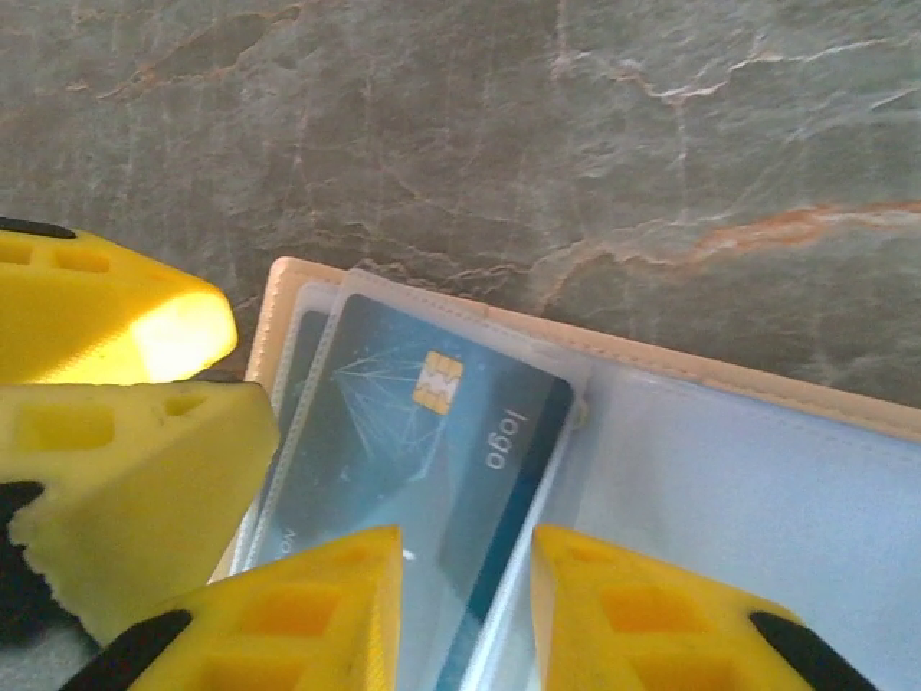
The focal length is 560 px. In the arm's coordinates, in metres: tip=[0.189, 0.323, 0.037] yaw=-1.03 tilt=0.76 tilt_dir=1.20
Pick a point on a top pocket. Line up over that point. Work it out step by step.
Top pocket: at (418, 432)
Going straight down, the gripper lands at: (499, 539)
Offset right in the image ~ -0.018 m
Offset up in the image ~ 0.019 m
Image right, in the arm's axes = (cos(yaw), sin(yaw)) = (cos(-1.03), sin(-1.03)) = (0.515, -0.857)
Image up, in the arm's axes = (-sin(yaw), cos(yaw)) = (0.857, 0.515)
Move = offset right * image right + offset up * image up = -0.018 * (0.515, -0.857) + 0.019 * (0.857, 0.515) = (0.007, 0.025) m
New position = tip + move = (0.189, 0.323) + (0.007, 0.025) = (0.196, 0.348) m
Distance to move = sqrt(0.007**2 + 0.025**2) = 0.026 m
Lined up before the move (within 0.02 m)? 0.026 >= 0.02, so no
